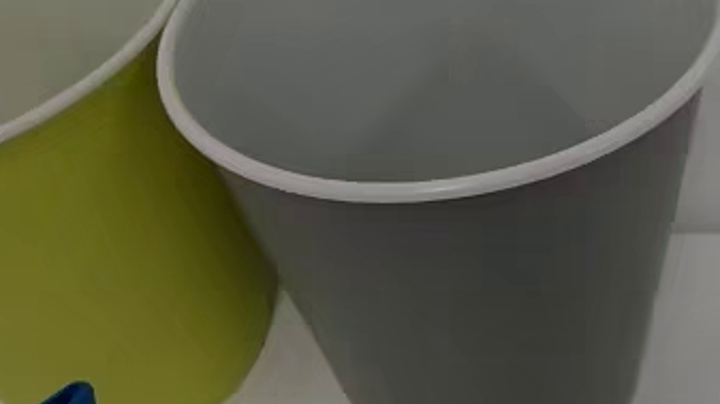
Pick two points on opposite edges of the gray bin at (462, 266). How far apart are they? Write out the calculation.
Real size ≈ 19.3 cm
Opposite edges: (161, 87), (671, 222)
Apparent size = sqrt((671 - 161)^2 + (222 - 87)^2) = 528 px
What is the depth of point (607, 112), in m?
0.410
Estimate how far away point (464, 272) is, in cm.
26.6
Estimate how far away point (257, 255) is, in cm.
47.4
